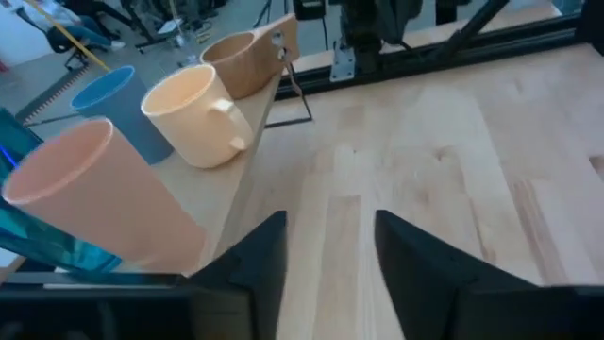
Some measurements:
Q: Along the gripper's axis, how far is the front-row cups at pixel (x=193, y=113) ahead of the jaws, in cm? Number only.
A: 20.1
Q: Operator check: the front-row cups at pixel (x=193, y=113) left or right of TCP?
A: left
